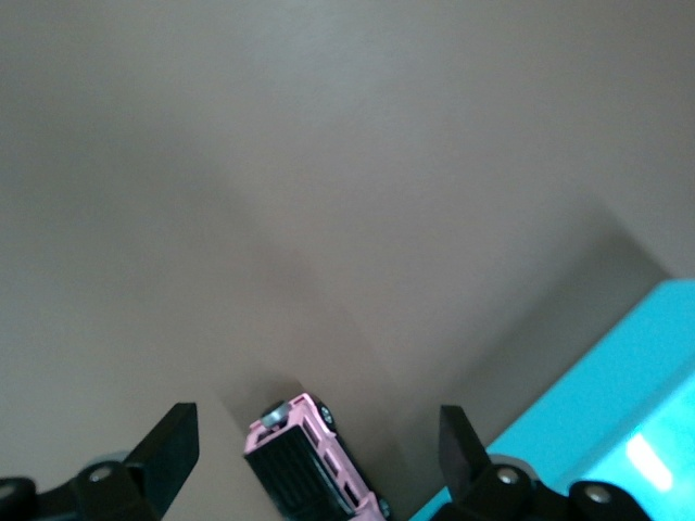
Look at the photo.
distance camera to the bin at x=641, y=368:
0.238 metres
the surface at x=556, y=282 z-depth:
0.301 metres
camera-to-jeep at x=310, y=461 distance:
0.267 metres
